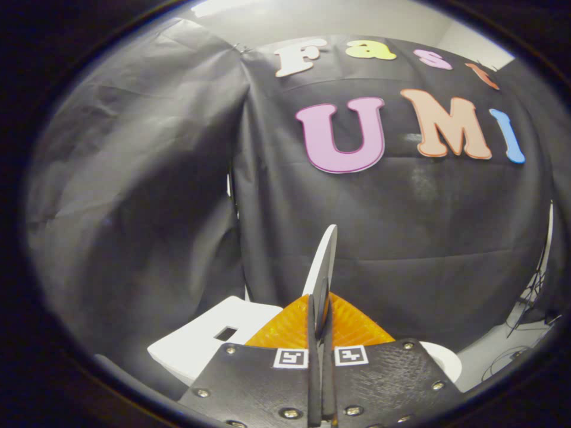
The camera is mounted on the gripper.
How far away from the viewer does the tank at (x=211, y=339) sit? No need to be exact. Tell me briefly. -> Its depth is about 29 centimetres.
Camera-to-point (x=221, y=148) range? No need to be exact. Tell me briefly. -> I'd estimate 61 centimetres.
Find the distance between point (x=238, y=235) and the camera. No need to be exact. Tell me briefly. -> Around 66 centimetres.
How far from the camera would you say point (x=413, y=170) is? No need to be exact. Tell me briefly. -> I'd say 55 centimetres.
